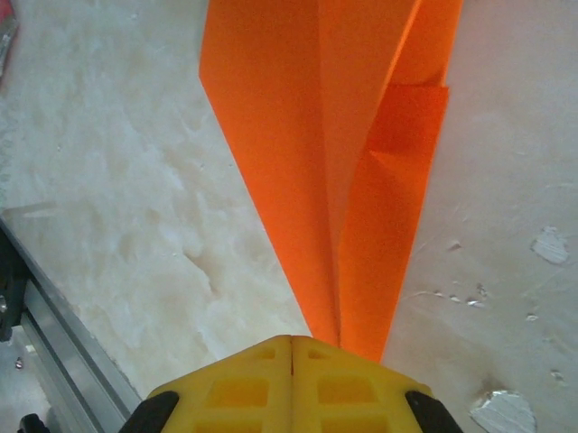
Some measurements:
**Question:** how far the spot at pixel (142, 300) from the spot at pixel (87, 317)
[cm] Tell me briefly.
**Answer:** It's about 6.4 centimetres.

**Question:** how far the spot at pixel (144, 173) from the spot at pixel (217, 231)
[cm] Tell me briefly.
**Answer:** It's about 5.9 centimetres.

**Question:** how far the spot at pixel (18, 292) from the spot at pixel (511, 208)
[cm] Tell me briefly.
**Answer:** It's about 32.9 centimetres.

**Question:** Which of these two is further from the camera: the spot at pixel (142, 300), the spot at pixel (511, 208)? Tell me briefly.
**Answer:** Farther: the spot at pixel (142, 300)

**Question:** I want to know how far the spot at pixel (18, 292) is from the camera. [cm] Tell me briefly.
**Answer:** Maybe 27.3 centimetres.

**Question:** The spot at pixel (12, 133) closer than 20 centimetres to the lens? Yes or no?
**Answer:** No

